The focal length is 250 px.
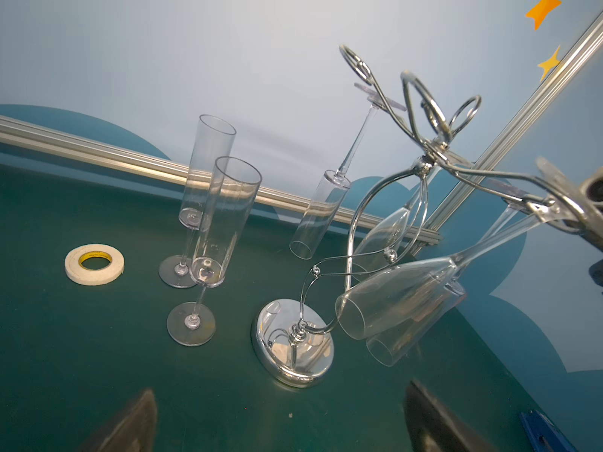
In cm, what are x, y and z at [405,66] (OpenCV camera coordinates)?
(21.3, -30.8, 59.1)

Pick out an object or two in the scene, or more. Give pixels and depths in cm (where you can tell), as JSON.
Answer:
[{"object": "tape roll", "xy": [94, 264], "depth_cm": 34.5}, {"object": "chrome wine glass rack", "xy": [293, 344]}]

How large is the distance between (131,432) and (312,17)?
571 mm

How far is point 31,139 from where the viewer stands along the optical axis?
0.390m

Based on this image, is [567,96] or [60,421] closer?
[60,421]

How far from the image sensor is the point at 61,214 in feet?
1.254

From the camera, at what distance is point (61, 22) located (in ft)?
1.192

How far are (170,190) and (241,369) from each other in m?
0.390

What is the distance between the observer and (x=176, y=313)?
1.129 feet

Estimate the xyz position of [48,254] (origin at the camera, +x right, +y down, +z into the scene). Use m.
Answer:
(-0.363, 0.036, 0.326)

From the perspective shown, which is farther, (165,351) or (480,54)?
(480,54)

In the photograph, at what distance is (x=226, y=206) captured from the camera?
238 mm

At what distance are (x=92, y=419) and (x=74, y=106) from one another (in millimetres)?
458

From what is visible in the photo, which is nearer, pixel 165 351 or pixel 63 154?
pixel 165 351

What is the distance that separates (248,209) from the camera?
0.252 metres

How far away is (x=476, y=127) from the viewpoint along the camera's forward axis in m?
0.764

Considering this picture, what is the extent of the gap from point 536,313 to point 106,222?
98.7 cm

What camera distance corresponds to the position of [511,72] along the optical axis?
697mm
